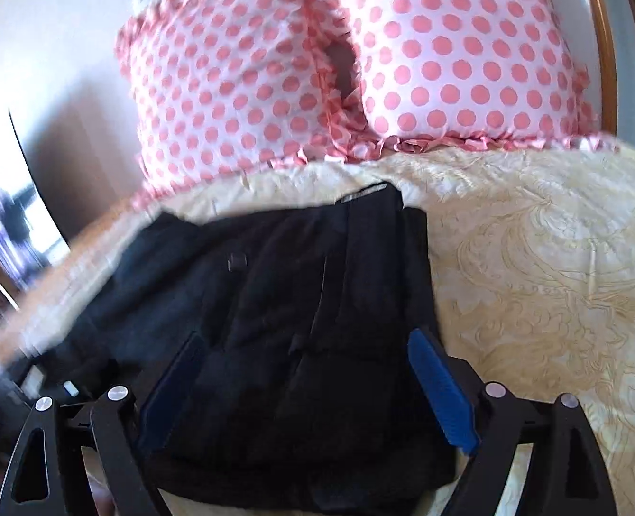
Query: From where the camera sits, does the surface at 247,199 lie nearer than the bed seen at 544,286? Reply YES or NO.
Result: NO
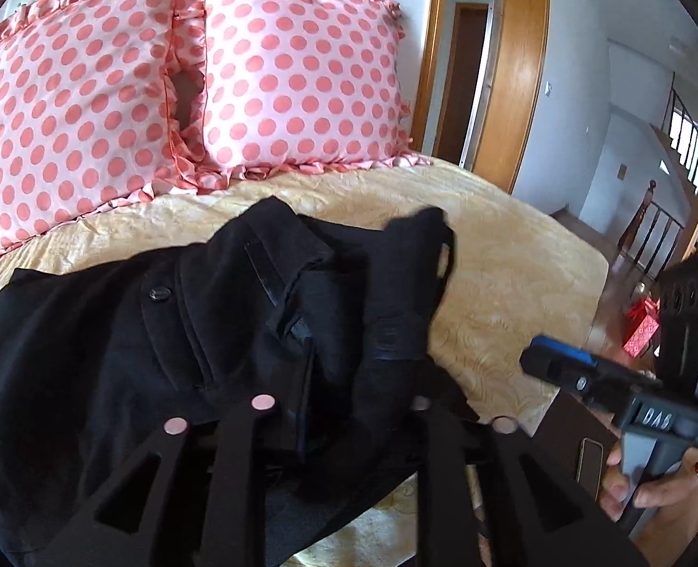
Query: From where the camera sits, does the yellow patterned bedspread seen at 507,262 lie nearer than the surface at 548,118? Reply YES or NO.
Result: YES
